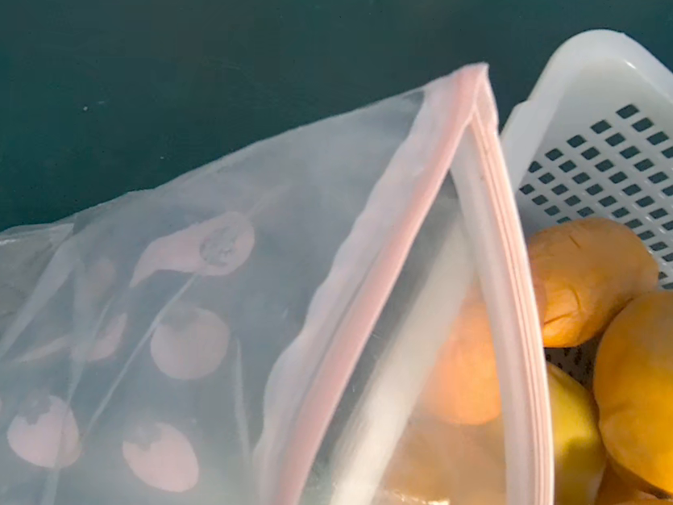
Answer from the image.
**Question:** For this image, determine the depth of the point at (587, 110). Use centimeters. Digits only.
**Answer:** 26.7

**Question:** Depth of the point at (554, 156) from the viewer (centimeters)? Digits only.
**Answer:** 29.9

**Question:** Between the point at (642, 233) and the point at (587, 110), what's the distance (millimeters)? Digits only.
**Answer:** 92

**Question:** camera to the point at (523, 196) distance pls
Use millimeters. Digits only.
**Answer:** 332

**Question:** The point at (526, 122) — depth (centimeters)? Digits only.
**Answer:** 23.0

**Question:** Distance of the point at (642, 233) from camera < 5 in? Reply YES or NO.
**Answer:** NO

